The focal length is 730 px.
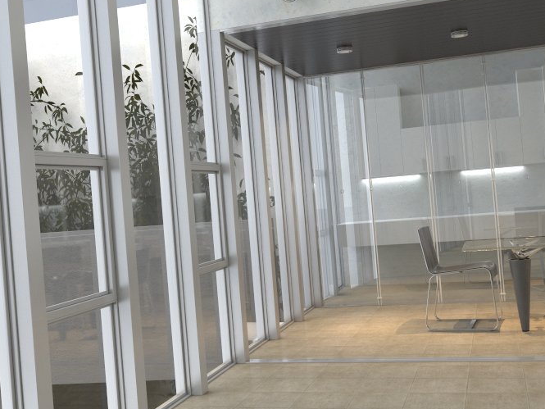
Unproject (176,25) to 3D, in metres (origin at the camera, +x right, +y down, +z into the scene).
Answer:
(-0.67, -1.24, 5.02)

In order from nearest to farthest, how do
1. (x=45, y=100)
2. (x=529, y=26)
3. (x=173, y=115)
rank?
(x=45, y=100)
(x=173, y=115)
(x=529, y=26)

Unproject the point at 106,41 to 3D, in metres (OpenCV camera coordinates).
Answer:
(-0.94, -0.93, 4.10)

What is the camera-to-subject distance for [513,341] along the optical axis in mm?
5930

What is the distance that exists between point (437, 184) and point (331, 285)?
168 cm

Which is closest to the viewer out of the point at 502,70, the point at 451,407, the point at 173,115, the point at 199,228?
the point at 451,407

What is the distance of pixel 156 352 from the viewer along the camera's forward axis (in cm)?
463

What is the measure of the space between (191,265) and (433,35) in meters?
3.34

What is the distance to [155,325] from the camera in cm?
464

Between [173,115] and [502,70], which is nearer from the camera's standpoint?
[173,115]

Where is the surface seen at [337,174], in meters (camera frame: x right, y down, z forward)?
(0.75, -0.35, 8.40)

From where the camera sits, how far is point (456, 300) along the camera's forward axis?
26.5 ft

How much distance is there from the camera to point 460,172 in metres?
8.01

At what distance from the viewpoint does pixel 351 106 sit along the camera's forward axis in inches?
327

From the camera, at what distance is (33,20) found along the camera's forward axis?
3.59 metres

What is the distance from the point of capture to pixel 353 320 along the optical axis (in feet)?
24.4

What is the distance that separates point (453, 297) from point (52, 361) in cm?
549

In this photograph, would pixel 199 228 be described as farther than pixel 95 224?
Yes

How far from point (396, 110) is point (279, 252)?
2184 mm

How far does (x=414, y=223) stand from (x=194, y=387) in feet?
13.0

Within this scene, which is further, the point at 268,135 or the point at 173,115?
the point at 268,135

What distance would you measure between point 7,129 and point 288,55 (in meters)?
4.25

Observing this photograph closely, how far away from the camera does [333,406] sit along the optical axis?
14.8ft
